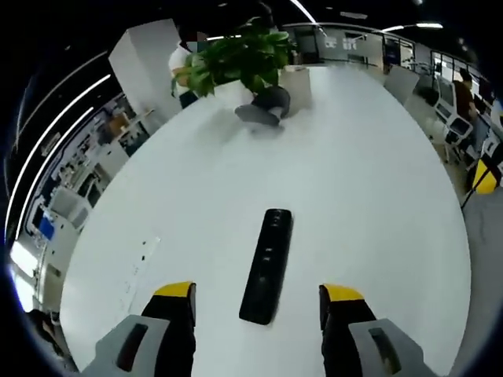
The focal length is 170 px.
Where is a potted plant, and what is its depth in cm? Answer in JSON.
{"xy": [247, 60], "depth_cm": 31.1}
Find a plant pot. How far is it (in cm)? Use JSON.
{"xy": [231, 94], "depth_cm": 44.3}
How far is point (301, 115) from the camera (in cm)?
41.1
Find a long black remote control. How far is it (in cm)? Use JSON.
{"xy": [262, 290], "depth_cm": 17.0}
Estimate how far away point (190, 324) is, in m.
0.069
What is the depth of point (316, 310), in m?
0.151
